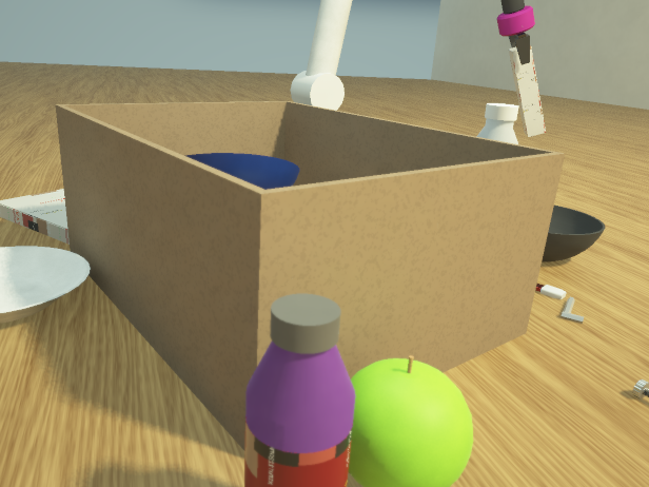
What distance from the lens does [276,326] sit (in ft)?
0.734

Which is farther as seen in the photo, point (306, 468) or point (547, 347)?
point (547, 347)

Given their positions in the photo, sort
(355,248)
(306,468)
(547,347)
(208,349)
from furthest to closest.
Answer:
(547,347)
(208,349)
(355,248)
(306,468)

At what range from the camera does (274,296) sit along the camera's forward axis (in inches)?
11.82

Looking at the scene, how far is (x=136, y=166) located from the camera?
40.5 cm

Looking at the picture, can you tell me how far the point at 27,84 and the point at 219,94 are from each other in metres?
0.903

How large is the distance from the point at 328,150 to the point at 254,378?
480 millimetres

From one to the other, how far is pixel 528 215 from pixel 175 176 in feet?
0.930

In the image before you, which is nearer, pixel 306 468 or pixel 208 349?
pixel 306 468

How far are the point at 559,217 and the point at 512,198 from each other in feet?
1.263

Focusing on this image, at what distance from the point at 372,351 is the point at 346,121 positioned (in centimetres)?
35.3

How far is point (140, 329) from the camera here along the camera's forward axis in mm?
461

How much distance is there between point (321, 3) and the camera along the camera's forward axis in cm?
94.2

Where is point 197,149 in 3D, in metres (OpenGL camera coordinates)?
(-0.159, 0.118, -0.672)

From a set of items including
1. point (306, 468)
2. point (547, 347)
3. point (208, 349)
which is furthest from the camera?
point (547, 347)

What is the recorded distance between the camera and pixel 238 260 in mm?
304

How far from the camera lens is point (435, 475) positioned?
0.281 metres

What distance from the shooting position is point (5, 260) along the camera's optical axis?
0.553 metres

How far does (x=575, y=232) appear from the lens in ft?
2.432

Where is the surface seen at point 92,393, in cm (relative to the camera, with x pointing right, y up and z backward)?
(-16.6, -10.8, -38.2)

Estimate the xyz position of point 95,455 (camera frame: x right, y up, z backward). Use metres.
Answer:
(-0.140, -0.130, -0.326)

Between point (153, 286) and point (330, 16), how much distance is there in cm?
68.3
